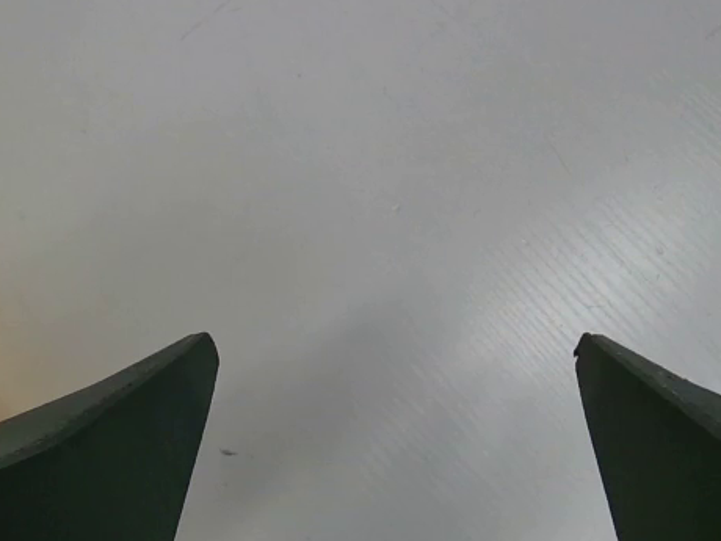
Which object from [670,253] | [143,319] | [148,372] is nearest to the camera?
[148,372]

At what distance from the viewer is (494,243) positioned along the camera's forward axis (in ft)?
0.90

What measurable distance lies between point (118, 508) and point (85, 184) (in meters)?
0.24

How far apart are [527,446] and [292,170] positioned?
16.5 centimetres

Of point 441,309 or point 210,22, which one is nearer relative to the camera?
point 441,309

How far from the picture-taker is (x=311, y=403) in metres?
0.28

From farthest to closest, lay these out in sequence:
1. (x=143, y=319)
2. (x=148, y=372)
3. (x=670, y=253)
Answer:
(x=143, y=319)
(x=670, y=253)
(x=148, y=372)

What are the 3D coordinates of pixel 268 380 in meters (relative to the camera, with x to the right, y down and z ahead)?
(-0.041, 0.050, 0.280)

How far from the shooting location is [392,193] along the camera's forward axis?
0.29 metres

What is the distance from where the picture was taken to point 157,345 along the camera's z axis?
0.953 ft

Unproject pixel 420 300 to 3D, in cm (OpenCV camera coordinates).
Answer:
(2.7, 1.3, 27.6)

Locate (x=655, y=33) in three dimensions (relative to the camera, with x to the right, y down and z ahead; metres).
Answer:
(0.139, -0.111, 0.280)

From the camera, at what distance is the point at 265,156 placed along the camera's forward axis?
0.977ft

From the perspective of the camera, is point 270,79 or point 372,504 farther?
point 270,79

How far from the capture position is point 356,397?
0.27 m

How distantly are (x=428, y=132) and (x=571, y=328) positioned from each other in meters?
0.11

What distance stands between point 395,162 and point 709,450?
0.723 feet

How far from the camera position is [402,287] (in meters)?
0.28

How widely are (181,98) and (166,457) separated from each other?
22.8cm

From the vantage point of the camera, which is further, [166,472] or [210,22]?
[210,22]

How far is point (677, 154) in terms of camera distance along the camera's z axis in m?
0.27

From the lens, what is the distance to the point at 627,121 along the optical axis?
0.28m

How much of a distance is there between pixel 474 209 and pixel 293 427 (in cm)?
12.7
